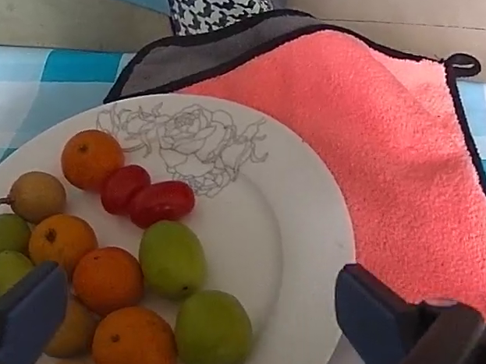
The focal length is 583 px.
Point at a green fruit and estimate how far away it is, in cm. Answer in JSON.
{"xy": [213, 330], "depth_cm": 20.3}
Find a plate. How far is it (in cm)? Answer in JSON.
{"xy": [301, 237], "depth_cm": 24.1}
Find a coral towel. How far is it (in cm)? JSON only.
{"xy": [402, 175], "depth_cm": 23.5}
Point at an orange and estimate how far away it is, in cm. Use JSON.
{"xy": [133, 348], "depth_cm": 20.3}
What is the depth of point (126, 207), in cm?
27.2
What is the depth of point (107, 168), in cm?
28.1
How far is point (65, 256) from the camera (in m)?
0.245
